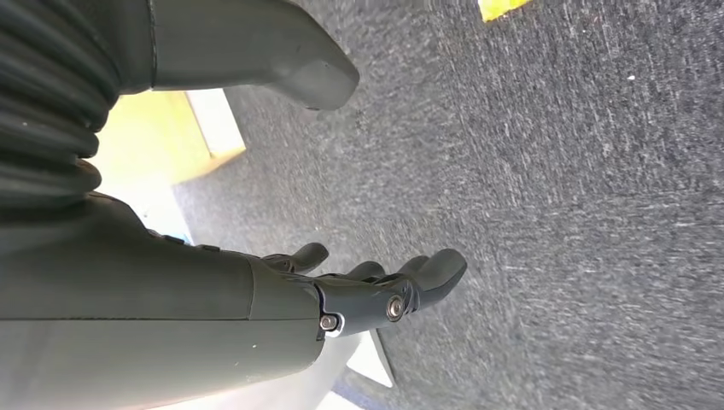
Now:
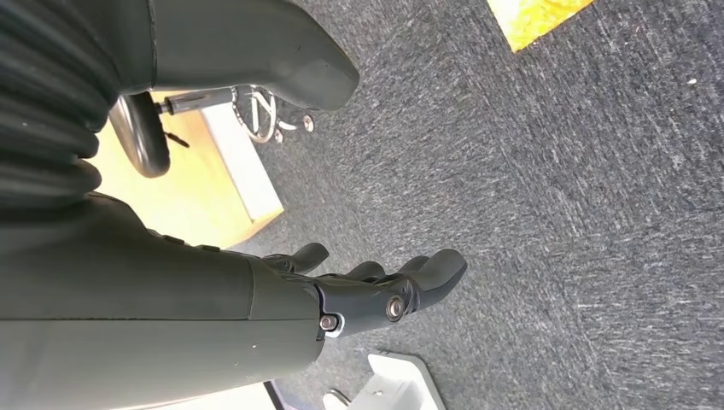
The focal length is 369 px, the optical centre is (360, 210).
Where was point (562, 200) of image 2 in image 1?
[507, 171]
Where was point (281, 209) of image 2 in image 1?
[243, 147]
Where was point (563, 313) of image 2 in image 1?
[493, 272]
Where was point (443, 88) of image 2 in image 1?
[414, 47]
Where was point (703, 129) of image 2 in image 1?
[632, 123]
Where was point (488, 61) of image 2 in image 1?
[459, 27]
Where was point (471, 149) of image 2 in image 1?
[433, 111]
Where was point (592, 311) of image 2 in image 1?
[516, 273]
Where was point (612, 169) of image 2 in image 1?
[553, 149]
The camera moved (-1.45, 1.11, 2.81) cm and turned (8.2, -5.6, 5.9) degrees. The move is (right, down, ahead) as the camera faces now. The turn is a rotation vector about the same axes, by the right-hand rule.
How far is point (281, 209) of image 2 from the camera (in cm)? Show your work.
In image 1: (243, 147)
Lens distortion: small
Corrected for the turn = (243, 147) rotated by (-8.2, 5.6, -5.9) degrees = (280, 211)
Shift in y = 211 - 209 = 2 px, too small to triangulate
Depth ≈ 155.0 cm
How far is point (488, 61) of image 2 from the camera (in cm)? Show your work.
In image 1: (459, 27)
Lens distortion: small
Corrected for the turn = (459, 27) rotated by (-8.2, 5.6, -5.9) degrees = (475, 74)
Shift in x = 475 - 488 = -13 px
Pixels from centre = 475 - 360 = 115 px
Depth = (focal length × move right - pixels from centre × move ahead) / shift = (369 × (-1.45) - 115 × 2.81) / (-13) = (-535.05 - 323.15) / (-13) = -858.2 / (-13) = 66.0 cm
